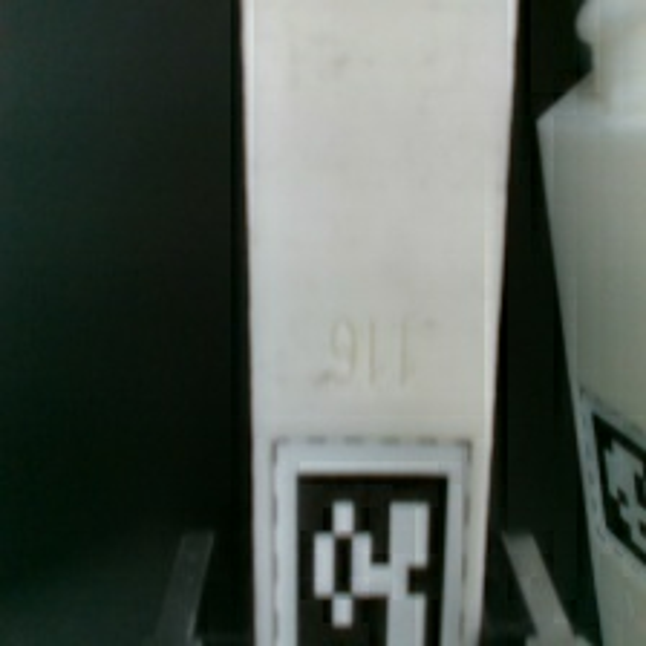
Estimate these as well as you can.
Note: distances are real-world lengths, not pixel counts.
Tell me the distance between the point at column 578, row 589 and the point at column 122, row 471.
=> Somewhere around 116 mm.
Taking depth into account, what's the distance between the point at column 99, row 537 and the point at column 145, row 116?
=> The distance is about 43 mm.
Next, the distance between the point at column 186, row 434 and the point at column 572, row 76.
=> The distance is about 91 mm.
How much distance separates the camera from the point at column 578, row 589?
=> Roughly 124 mm from the viewpoint.
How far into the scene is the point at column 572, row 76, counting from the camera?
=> The depth is 99 mm.
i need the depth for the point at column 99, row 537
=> It's 83 mm away.
